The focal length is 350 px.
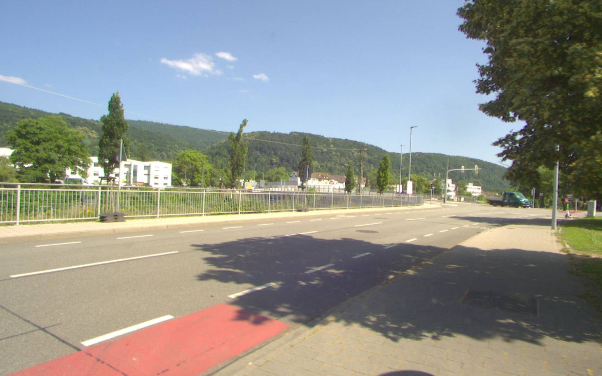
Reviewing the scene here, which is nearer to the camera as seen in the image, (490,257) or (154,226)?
(490,257)

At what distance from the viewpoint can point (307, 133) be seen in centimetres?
2653

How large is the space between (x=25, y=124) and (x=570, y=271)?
95.2 m

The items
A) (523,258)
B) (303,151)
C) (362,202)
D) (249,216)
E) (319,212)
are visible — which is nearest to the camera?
(523,258)

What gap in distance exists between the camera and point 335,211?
24.2 m

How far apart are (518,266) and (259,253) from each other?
549cm

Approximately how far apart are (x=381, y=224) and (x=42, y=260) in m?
13.4

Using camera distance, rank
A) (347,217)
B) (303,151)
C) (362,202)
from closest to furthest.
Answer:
(347,217) → (303,151) → (362,202)

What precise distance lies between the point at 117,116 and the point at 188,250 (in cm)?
986

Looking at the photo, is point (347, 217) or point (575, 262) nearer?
point (575, 262)

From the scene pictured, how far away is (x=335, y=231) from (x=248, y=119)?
36.2 ft

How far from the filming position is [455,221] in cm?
2043

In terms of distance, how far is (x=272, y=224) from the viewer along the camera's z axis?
14.9 m

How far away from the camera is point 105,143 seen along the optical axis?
15051mm

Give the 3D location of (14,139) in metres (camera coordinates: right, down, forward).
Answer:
(-61.05, -9.87, 75.28)

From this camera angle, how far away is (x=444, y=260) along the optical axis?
7.70 m

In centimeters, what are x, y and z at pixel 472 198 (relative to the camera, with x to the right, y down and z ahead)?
(3698, 224, 7511)

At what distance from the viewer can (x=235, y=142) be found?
20.9 m

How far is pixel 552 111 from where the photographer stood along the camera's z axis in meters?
3.35

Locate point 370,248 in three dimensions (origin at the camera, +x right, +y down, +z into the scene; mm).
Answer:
(1928, 1613, 9659)

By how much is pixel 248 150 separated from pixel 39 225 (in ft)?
40.9

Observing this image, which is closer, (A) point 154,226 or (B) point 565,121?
(B) point 565,121

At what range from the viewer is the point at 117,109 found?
1534 centimetres
